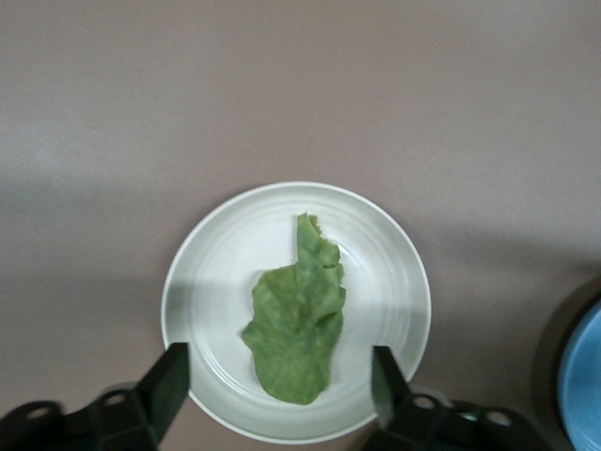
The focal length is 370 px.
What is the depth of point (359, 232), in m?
0.275
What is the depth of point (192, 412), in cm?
29.4
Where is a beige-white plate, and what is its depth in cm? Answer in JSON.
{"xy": [211, 272], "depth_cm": 27.1}
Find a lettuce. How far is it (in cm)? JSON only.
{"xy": [296, 324], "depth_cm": 27.6}
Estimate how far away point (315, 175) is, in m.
0.284
